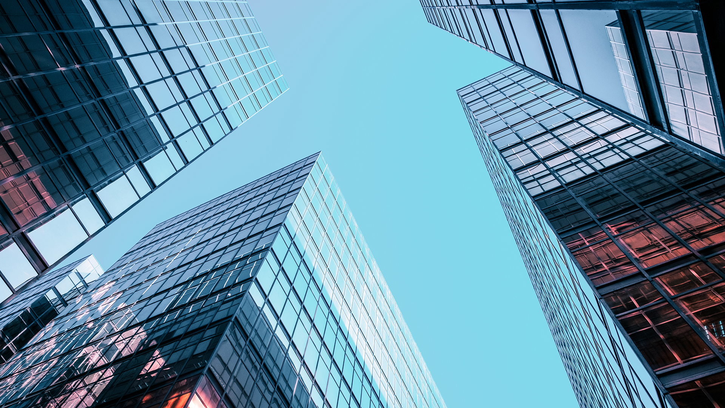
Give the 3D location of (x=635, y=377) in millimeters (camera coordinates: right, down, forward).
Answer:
(8961, 5712, 12531)

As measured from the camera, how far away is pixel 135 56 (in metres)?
17.7

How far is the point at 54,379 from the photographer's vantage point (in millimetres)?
18344

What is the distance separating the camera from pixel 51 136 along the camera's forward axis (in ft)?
43.0

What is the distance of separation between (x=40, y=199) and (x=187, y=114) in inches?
382

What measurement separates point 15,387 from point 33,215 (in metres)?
13.2

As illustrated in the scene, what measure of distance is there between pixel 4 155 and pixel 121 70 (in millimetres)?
6758

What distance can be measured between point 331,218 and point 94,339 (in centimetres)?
1980

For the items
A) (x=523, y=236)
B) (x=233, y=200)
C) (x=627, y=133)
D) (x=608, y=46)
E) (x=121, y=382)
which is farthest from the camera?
(x=233, y=200)

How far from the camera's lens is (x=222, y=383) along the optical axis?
48.5ft

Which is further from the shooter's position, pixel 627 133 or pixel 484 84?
pixel 484 84

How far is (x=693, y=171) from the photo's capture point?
603 inches

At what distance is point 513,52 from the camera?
1344 centimetres

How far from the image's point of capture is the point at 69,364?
19141mm

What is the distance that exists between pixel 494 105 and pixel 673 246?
79.6 ft

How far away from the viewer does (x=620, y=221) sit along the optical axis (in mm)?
15320

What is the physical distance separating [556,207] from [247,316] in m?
15.6

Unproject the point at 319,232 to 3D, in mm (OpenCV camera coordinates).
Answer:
(-3488, 2320, 31047)

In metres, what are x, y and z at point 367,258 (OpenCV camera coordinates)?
(0.63, 6.30, 44.03)

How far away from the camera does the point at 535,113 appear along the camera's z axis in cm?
2878

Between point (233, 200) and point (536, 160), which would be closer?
point (536, 160)

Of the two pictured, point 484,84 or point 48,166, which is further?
point 484,84

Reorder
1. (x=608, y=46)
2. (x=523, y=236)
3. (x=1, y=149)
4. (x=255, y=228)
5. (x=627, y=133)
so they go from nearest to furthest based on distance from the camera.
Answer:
1. (x=608, y=46)
2. (x=1, y=149)
3. (x=627, y=133)
4. (x=255, y=228)
5. (x=523, y=236)
